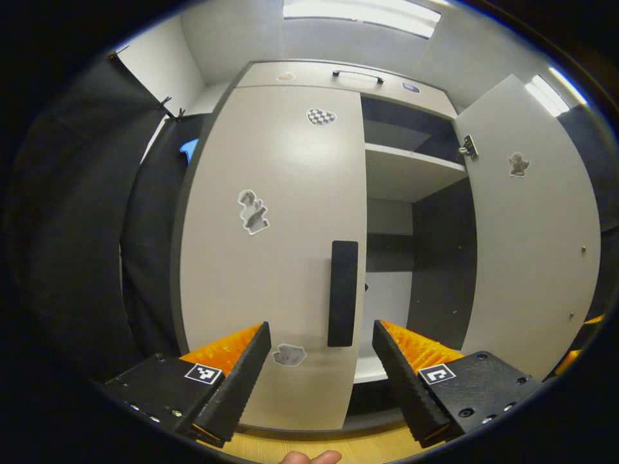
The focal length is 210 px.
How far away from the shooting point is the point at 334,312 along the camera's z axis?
0.679 ft

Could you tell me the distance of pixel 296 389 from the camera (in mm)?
215

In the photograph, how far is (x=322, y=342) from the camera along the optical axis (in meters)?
0.230

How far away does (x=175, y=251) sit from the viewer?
0.238 metres

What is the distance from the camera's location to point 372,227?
553 mm

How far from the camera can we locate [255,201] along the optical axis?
25.5cm

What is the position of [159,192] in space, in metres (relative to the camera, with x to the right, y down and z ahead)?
(-0.616, -0.183, 0.665)

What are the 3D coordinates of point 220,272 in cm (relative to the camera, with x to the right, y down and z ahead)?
(-11.2, 5.7, 23.8)

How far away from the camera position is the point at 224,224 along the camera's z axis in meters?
0.248

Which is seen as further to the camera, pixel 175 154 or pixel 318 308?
pixel 175 154

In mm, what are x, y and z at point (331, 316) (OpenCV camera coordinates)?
(23, 105, 206)

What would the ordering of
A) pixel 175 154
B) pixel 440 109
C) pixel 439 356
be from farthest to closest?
pixel 175 154, pixel 440 109, pixel 439 356

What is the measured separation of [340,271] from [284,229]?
89mm

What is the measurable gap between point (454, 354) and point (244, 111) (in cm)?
41.3

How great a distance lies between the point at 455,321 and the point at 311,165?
43.4 centimetres

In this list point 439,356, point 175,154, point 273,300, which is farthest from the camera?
point 175,154

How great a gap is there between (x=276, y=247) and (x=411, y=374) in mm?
208

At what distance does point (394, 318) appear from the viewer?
0.514 metres

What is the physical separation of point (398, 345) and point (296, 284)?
0.158 m

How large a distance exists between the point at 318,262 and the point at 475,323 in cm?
31.4

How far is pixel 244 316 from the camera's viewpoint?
231mm

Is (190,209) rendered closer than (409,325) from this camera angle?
Yes

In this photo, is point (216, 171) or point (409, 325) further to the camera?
point (409, 325)
